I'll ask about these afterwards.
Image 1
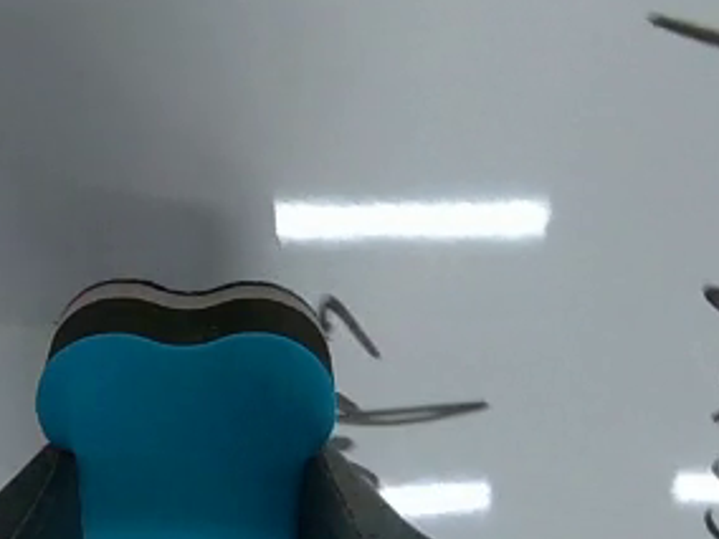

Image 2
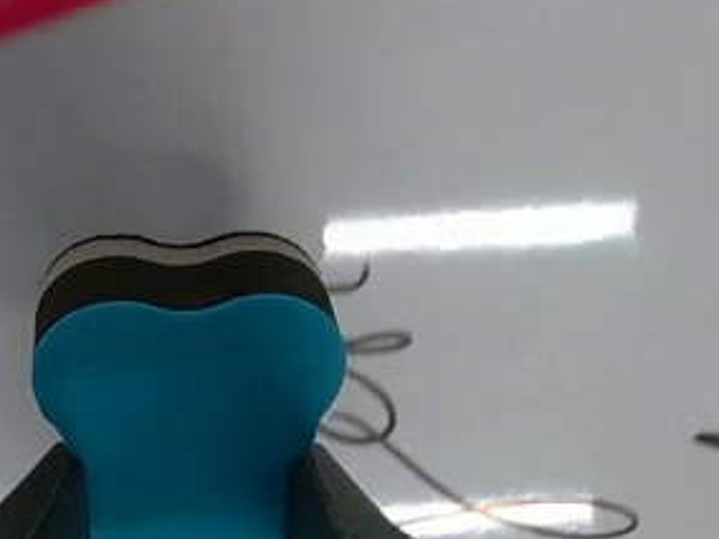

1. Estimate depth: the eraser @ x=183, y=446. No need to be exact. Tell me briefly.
The camera is 14 cm from the eraser @ x=183, y=446.
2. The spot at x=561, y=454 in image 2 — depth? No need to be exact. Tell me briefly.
Maybe 20 cm.
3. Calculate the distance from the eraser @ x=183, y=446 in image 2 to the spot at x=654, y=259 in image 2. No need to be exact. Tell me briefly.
Roughly 9 cm in a straight line.
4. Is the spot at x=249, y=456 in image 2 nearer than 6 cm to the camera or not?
nope
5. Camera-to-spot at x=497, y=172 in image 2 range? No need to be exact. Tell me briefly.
Estimated at 17 cm.
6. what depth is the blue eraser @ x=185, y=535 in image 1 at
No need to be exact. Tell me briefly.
14 cm from the camera.
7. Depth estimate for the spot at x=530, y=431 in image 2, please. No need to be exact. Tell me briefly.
It's roughly 19 cm from the lens.
